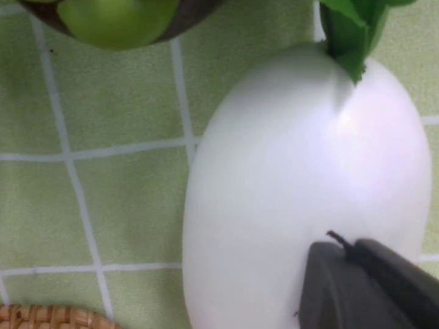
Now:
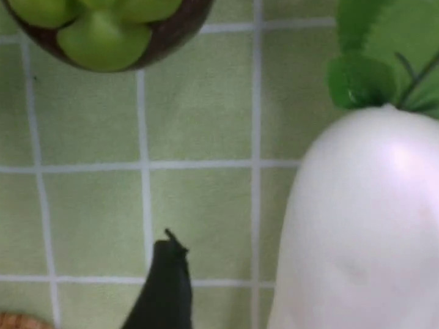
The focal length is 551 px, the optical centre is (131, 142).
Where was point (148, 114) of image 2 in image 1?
[190, 81]
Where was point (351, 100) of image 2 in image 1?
moved
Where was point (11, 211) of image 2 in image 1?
[43, 201]
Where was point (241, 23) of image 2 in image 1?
out of view
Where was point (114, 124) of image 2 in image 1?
[151, 96]
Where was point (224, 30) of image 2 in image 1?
out of view
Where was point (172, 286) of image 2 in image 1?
on the gripper
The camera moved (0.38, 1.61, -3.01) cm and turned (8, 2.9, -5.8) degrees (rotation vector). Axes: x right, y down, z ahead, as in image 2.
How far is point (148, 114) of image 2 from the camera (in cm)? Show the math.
Same point in image 1: (190, 81)
Lens distortion: small
With the camera's turn undone = (190, 81) rotated by (-8, -2.9, 5.8) degrees = (164, 163)
Shift in y = 163 − 114 = 49 px
Pixels from centre = 163 − 142 = 21 px
Depth = (focal length × move down − pixels from centre × move ahead) / shift = (551 × 1.61 − 21 × (-3.01)) / 49 = (887.11 − (-63.21)) / 49 = 950.32 / 49 = 19.4 cm
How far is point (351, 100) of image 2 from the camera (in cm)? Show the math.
Same point in image 1: it moved, so can't triangulate
Depth by eye ≈ 16.1 cm
